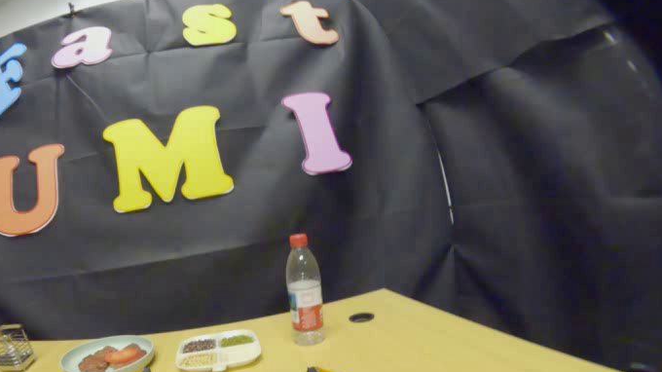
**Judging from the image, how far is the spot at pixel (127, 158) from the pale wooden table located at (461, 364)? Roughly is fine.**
I'd say 1001 mm.

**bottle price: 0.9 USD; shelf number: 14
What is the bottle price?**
The bottle price is 0.9 USD.

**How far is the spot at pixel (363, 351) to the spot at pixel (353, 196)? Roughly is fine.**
It comes to 639 mm.

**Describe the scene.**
A pale yellowish table stands in front of a wall covered in black sheeting. Large colourful letters are fixed to the sheeting, including a yellow M. On the table are a clear bottle with a red cap, a divided white tray and a bowl with reddish food in it.

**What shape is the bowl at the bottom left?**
Round

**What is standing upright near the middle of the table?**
A clear plastic bottle with a red cap

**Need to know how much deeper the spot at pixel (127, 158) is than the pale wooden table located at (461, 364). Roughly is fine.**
by 431 mm

